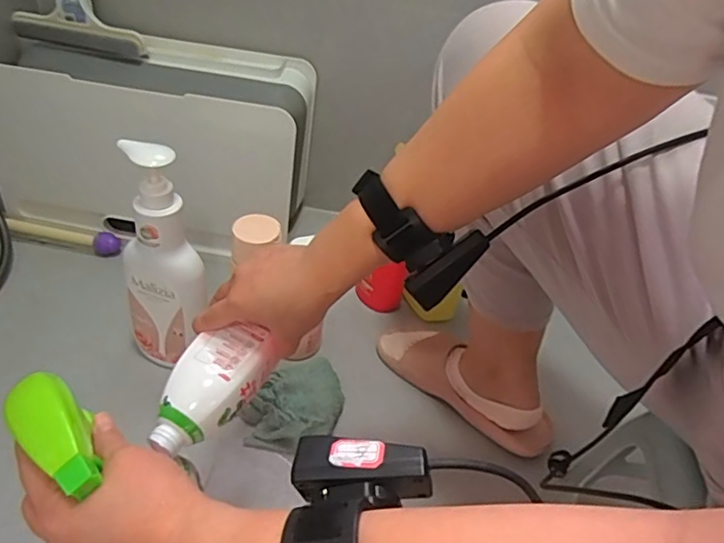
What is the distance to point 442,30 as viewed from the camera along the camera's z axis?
0.930 metres

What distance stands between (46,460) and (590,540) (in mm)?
253

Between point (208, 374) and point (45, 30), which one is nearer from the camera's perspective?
point (208, 374)

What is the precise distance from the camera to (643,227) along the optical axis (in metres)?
0.433

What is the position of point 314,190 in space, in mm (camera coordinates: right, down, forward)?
(-90, -150, 1042)

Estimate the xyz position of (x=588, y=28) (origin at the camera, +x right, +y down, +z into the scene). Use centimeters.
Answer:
(11.5, -12.5, 30.4)

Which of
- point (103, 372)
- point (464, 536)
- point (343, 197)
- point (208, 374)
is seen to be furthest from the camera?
point (343, 197)

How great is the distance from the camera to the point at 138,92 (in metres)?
0.748

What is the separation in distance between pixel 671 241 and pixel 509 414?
1.151ft

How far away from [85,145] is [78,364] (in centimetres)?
33.5

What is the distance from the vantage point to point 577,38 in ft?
1.066

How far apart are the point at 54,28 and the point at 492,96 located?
79.9 centimetres

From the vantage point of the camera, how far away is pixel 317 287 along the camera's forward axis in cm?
42.4

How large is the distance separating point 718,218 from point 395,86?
76.8 cm

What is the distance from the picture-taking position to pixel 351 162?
1037mm

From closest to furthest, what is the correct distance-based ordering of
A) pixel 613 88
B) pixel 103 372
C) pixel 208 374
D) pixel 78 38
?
pixel 613 88 → pixel 208 374 → pixel 103 372 → pixel 78 38

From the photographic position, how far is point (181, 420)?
1.434ft

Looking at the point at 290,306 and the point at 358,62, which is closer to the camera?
the point at 290,306

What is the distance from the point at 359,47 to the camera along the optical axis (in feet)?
2.973

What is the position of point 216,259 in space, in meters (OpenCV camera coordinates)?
(-0.240, -0.020, 0.908)

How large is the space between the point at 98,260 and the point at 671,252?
0.802 meters

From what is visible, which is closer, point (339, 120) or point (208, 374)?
point (208, 374)

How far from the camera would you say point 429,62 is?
0.961 metres
